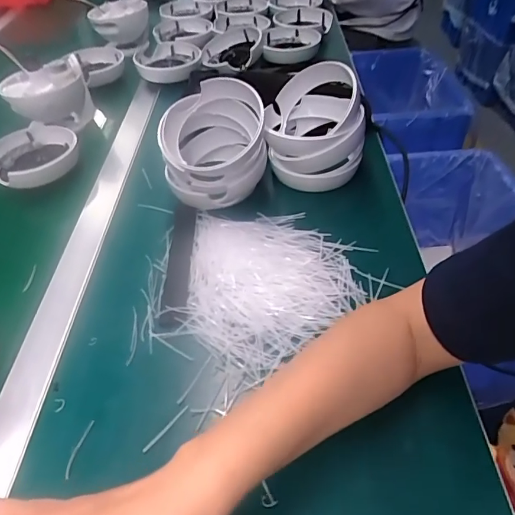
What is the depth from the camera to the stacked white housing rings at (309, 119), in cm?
54.1
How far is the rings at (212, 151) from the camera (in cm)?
52.4
